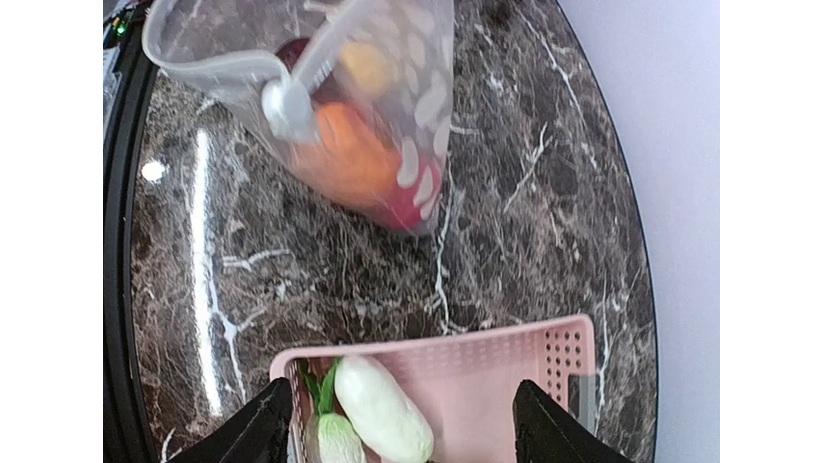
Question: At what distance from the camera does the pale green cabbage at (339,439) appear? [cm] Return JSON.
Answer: {"result_cm": 24.0}

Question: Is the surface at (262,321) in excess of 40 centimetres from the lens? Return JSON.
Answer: {"result": false}

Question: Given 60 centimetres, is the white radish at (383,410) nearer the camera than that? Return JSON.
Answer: {"result": true}

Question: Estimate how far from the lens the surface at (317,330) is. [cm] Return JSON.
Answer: {"result_cm": 30.2}

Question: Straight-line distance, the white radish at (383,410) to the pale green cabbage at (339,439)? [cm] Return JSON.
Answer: {"result_cm": 4.6}

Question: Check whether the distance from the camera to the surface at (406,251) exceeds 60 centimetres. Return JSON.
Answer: {"result": false}

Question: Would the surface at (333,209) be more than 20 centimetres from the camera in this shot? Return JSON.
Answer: {"result": true}

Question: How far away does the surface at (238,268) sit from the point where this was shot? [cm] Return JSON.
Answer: {"result_cm": 29.5}

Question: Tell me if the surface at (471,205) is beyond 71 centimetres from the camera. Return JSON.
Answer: {"result": false}

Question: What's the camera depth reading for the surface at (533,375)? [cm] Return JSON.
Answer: {"result_cm": 34.3}

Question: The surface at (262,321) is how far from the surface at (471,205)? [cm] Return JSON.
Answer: {"result_cm": 25.6}

